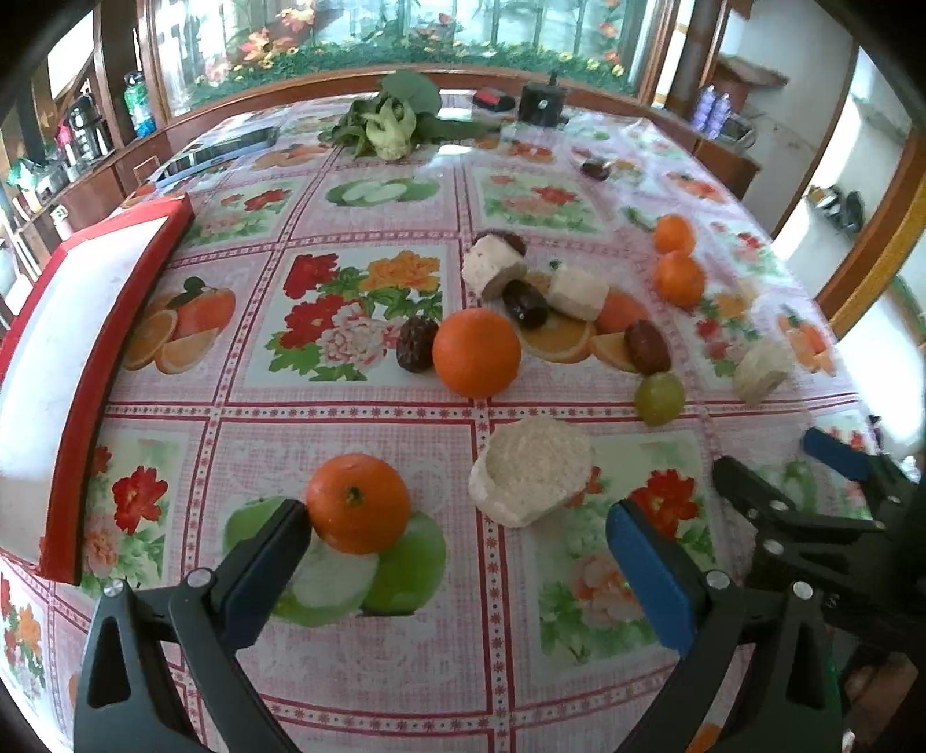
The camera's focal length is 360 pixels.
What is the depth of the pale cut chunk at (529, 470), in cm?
11.4
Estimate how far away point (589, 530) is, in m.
0.12
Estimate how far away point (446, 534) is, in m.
0.12
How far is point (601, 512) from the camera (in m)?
0.13
